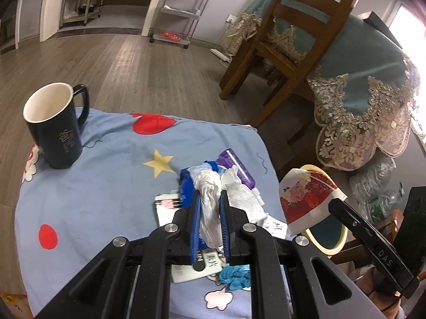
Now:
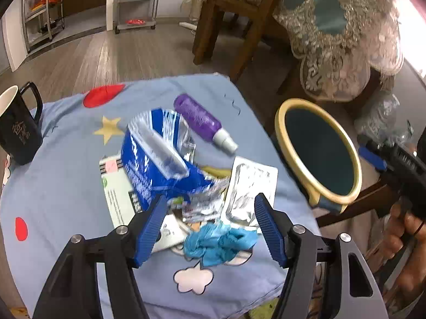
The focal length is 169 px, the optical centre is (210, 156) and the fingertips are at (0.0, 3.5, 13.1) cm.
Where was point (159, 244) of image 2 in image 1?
[200, 273]
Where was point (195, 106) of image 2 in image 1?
[239, 164]
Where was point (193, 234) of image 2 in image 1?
[228, 267]
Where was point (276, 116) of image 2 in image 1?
[288, 174]
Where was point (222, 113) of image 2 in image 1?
[254, 171]
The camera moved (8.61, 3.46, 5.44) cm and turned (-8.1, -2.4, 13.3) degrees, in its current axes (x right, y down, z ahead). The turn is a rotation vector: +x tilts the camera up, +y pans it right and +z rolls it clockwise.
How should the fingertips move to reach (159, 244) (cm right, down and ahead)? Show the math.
Same point in image 1: (200, 273)
Lens distortion: too large to triangulate
Depth ≈ 15.4 cm
Right of the camera ≈ -5.4 cm
Down from the camera ≈ 9.4 cm
From the fingertips = (right, down, depth) - fingertips = (-5.4, 9.4, 15.4) - (0.0, 3.5, 13.1) = (-5.4, 5.9, 2.3) cm
Would the fingertips close on that exact spot? no
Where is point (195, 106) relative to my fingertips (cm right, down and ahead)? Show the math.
Same point in image 1: (239, 164)
Lens distortion: small
Corrected for the turn = (239, 164) rotated by (8.1, 2.4, -13.3) degrees = (245, 132)
Parallax in x = 245 - 195 = 50 px
Pixels from centre = 245 - 210 = 35 px
Depth = (focal length × move right - pixels from centre × move ahead) / parallax = (169 × 8.61 - 35 × 5.44) / 50 = (1455.09 - 190.4) / 50 = 1264.69 / 50 = 25.3 cm
Right of the camera ≈ -2.3 cm
Down from the camera ≈ -7.8 cm
From the fingertips = (right, down, depth) - fingertips = (-2.3, -7.8, 25.3) - (0.0, 3.5, 13.1) = (-2.3, -11.3, 12.2) cm
Would the fingertips close on that exact spot? no
